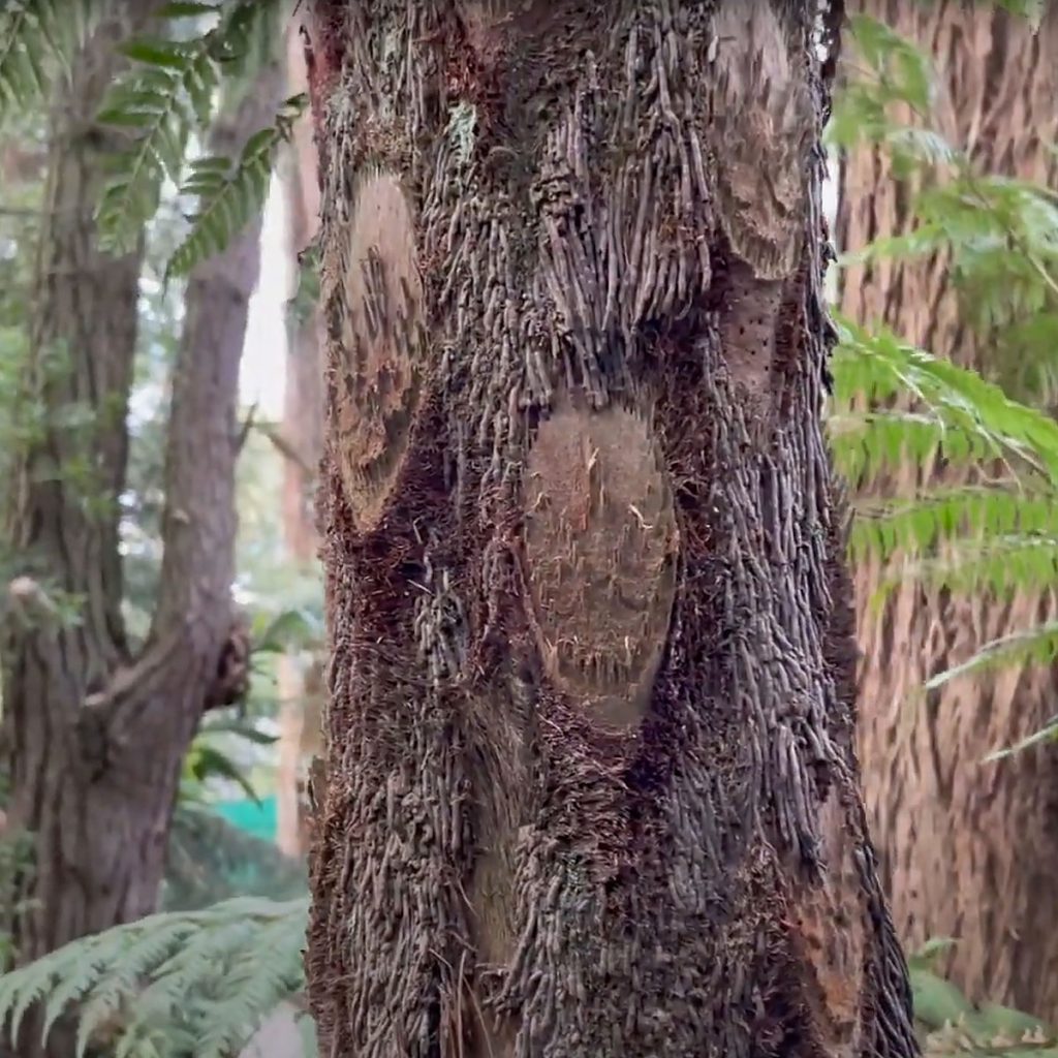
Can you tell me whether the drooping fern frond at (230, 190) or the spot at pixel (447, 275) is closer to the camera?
The spot at pixel (447, 275), it seems.
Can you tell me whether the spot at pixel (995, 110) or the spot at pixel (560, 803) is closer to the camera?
The spot at pixel (560, 803), it seems.
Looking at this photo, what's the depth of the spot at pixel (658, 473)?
Looks like 109 cm.
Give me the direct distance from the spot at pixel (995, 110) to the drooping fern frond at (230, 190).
The distance is about 75 cm.
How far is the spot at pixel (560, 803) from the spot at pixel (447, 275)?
It's about 33 cm.
